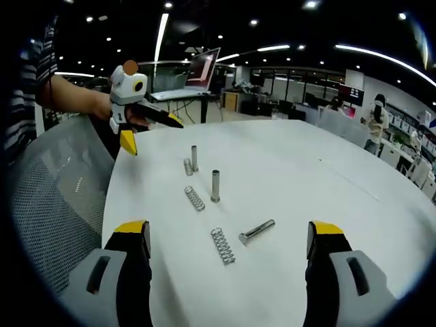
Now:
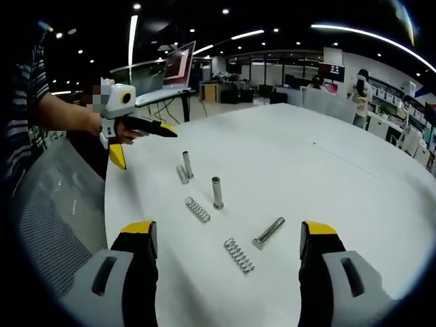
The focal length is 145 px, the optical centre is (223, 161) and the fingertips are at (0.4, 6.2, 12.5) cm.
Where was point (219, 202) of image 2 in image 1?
[216, 196]
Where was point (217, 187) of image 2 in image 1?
[216, 179]
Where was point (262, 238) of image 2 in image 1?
[249, 234]
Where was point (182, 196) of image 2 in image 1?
[184, 185]
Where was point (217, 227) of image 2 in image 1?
[210, 217]
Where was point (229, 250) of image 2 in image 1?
[215, 239]
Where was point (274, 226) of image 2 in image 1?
[263, 226]
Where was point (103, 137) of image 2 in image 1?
[114, 122]
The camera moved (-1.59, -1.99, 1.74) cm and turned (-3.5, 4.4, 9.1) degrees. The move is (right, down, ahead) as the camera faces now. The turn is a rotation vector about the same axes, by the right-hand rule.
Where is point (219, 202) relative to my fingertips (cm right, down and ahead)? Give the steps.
Same point in image 1: (216, 196)
Lens distortion: too large to triangulate
Depth ≈ 22.2 cm
Right of the camera ≈ -0.7 cm
Down from the camera ≈ 6.4 cm
Offset = (right, down, depth) − fingertips = (-0.7, 6.4, 22.2) − (0.4, 6.2, 12.5) = (-1.1, 0.2, 9.7) cm
Between the fingers? no
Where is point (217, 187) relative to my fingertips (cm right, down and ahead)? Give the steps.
Same point in image 1: (216, 179)
Lens distortion: small
Corrected for the turn = (216, 179) rotated by (3.5, -4.4, -9.1) degrees = (207, 172)
Shift in y = 172 − 187 = -15 px
Pixels from centre = 172 − 161 = 11 px
Depth = (focal length × move down − pixels from centre × move ahead) / shift = (145 × (-1.99) − 11 × 1.74) / (-15) = (-288.55 − 19.14) / (-15) = -307.69 / (-15) = 20.5 cm
Right of the camera = (x − centre x) × depth / focal length = (217 − 223) × 20.5 / 145 = -0.8 cm
Down from the camera = (y − centre y) × depth / focal length = (187 − 161) × 20.5 / 145 = 3.7 cm
Offset = (right, down, depth) − fingertips = (-0.8, 3.7, 20.5) − (0.4, 6.2, 12.5) = (-1.2, -2.5, 8.0) cm
Between the fingers? no
